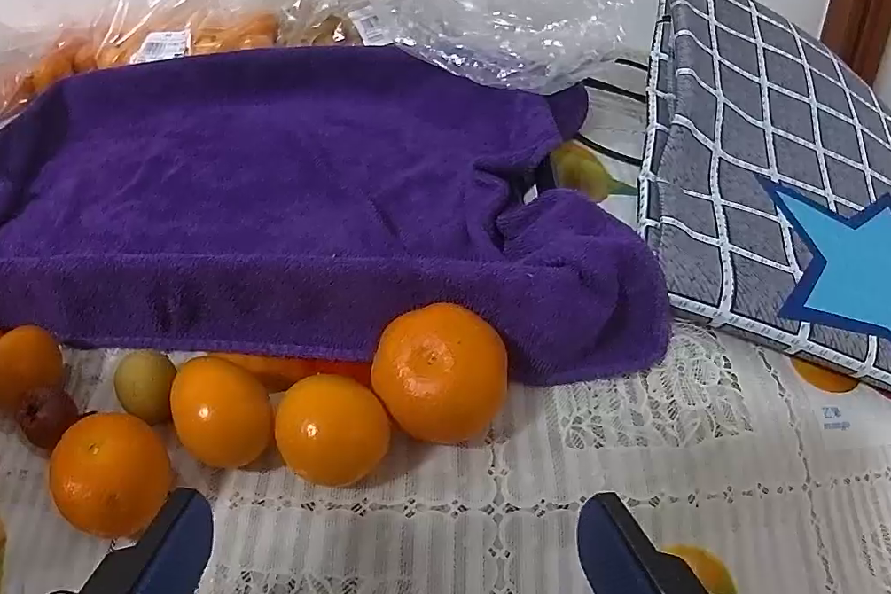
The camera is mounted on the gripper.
The true width of the biggest orange at (x=439, y=362) is 4 cm.
The pale yellow-green fruit at (x=144, y=374) has a depth from the camera of 17 cm.
For the blue star at (x=863, y=282) versus the biggest orange at (x=439, y=362), closer to the camera is the biggest orange.
